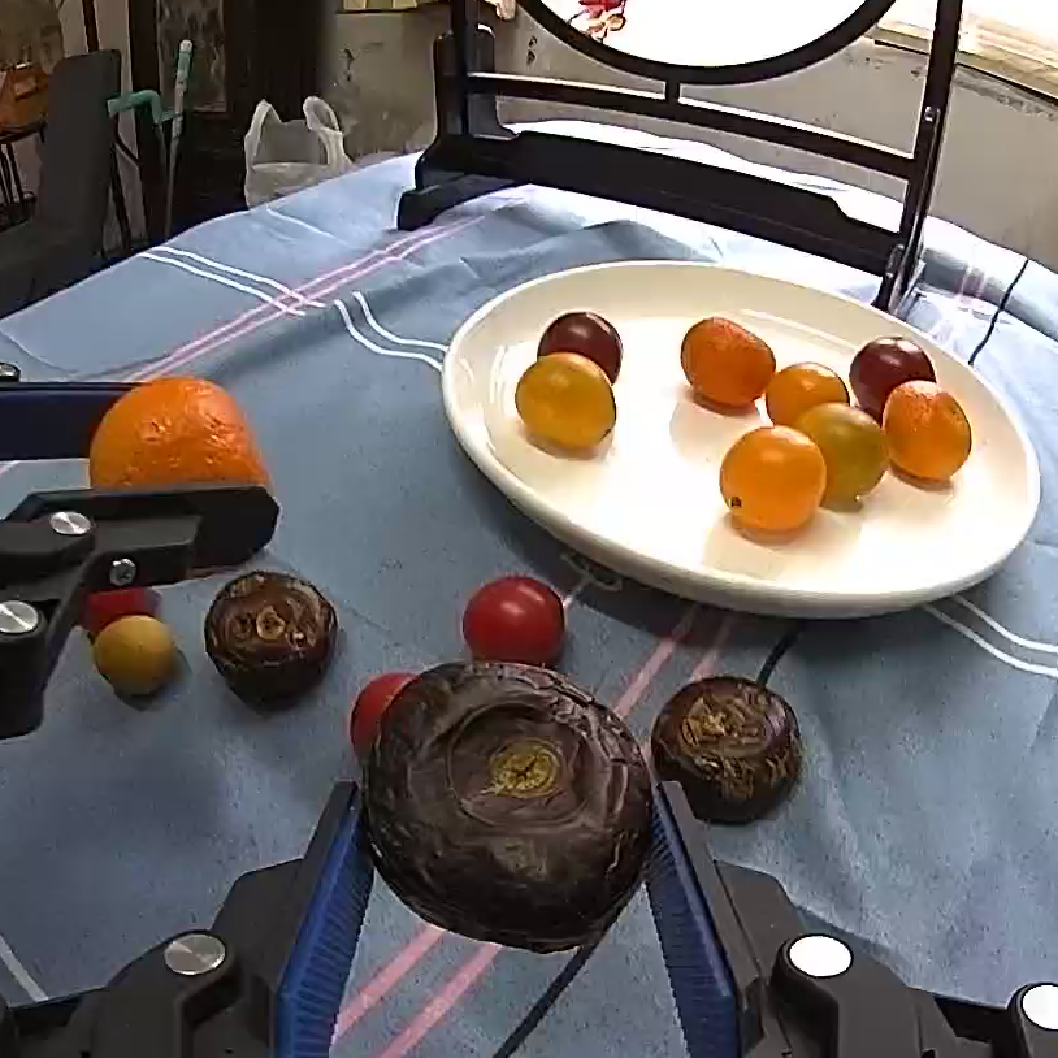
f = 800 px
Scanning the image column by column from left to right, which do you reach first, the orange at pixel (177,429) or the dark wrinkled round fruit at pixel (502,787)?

the orange

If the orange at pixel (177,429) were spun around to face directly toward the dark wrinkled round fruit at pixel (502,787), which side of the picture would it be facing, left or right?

right

